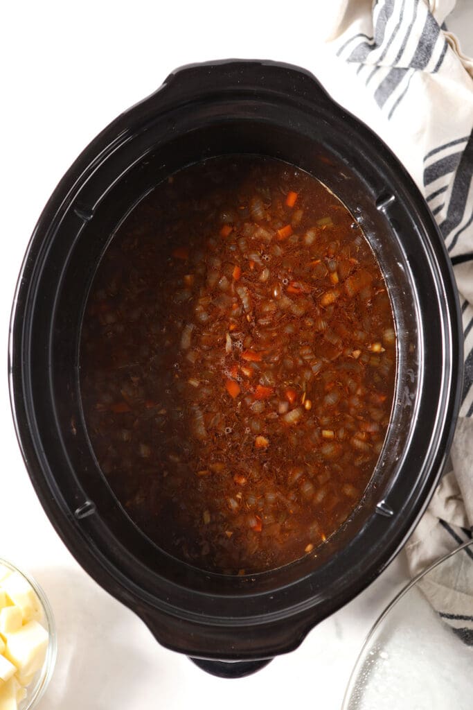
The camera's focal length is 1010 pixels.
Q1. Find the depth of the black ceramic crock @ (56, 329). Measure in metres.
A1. Roughly 0.596 m from the viewpoint.

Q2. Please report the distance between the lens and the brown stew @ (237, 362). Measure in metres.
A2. Maybe 0.612 m.

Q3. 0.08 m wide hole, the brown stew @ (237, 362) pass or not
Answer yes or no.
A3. No

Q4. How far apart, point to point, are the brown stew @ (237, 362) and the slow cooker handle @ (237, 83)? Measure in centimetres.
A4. Somewhere around 16.4 cm.

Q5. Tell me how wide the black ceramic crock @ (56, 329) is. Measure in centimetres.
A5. That'd be about 25.8 cm.

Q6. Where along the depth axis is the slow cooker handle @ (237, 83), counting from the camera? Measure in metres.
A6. Roughly 0.570 m from the viewpoint.

